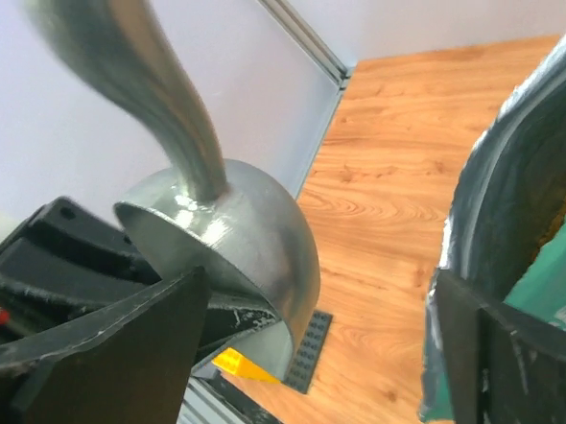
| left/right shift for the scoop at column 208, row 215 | Left: 0.030 m |
